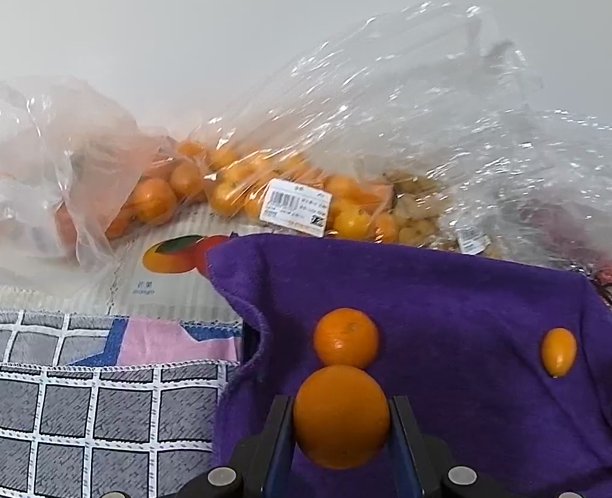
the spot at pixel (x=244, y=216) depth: 12.5 inches.
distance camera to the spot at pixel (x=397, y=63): 10.2 inches.
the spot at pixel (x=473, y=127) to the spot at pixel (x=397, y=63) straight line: 3.5 inches.
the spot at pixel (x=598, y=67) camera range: 11.6 inches.
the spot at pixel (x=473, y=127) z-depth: 11.5 inches.
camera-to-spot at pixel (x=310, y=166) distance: 12.1 inches.
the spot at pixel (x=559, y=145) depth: 9.9 inches.
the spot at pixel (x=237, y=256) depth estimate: 9.5 inches.
